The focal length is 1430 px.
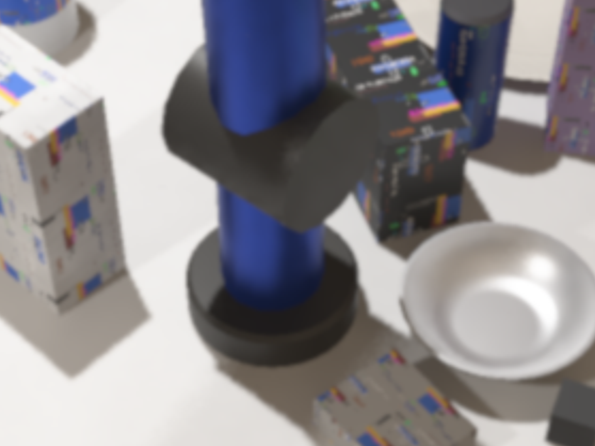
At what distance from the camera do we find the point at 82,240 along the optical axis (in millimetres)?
995

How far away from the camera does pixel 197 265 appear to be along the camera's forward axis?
3.314 ft

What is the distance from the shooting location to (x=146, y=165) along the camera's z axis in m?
1.125

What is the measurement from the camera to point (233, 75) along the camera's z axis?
2.710 ft

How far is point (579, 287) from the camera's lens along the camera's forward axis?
1.015 m

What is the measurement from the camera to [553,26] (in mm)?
1225
